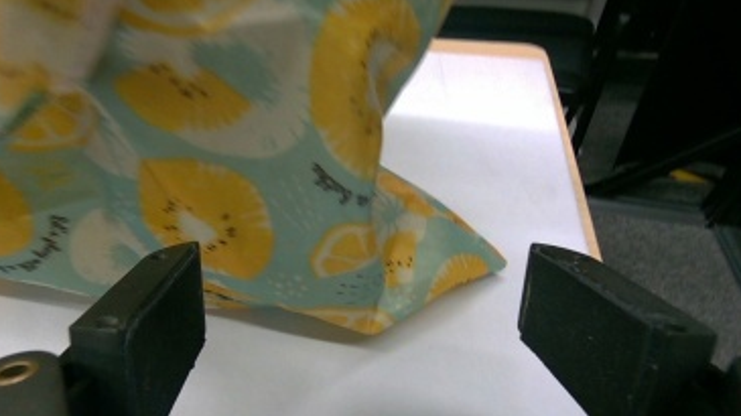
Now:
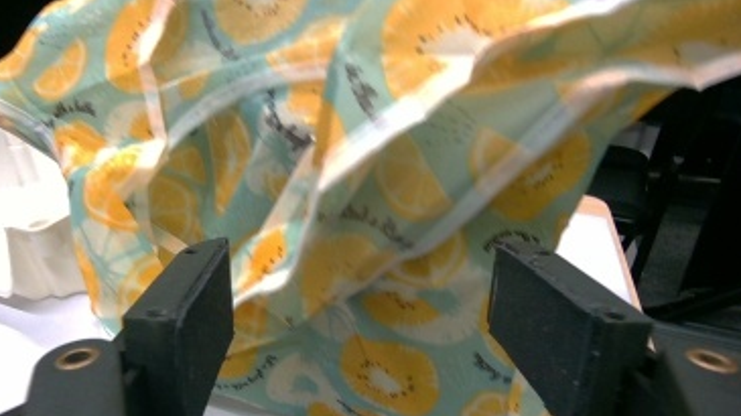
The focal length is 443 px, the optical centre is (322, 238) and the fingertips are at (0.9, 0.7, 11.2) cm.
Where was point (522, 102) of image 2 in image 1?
out of view
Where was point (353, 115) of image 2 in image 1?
out of view
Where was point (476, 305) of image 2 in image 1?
[301, 78]
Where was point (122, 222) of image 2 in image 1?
out of view
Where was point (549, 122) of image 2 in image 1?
out of view
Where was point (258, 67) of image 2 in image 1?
out of view
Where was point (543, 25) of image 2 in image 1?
out of view
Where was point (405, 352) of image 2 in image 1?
[209, 175]
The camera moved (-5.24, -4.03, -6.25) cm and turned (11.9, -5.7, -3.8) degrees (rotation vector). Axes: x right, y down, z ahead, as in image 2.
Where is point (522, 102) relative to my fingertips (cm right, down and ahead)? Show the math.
Match in image 1: out of view, so can't triangulate
Depth by eye: about 11.6 cm
Right of the camera = (x - centre x) * depth / focal length = (522 - 322) * 11.6 / 443 = 5.2 cm
Down from the camera = (y - centre y) * depth / focal length = (102 - 238) * 11.6 / 443 = -3.6 cm
Offset = (right, down, depth) - fingertips = (5.2, -3.6, 11.6) - (0.9, 0.7, 11.2) = (4.3, -4.3, 0.4) cm
Between the fingers? no
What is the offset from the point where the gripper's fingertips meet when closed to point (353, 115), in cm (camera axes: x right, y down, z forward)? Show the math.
Match in image 1: out of view, so can't triangulate
Depth by eye: about 13.0 cm
Right of the camera = (x - centre x) * depth / focal length = (353 - 322) * 13.0 / 443 = 0.9 cm
Down from the camera = (y - centre y) * depth / focal length = (115 - 238) * 13.0 / 443 = -3.6 cm
Offset = (right, down, depth) - fingertips = (0.9, -3.6, 13.0) - (0.9, 0.7, 11.2) = (0.0, -4.3, 1.8) cm
Between the fingers? no
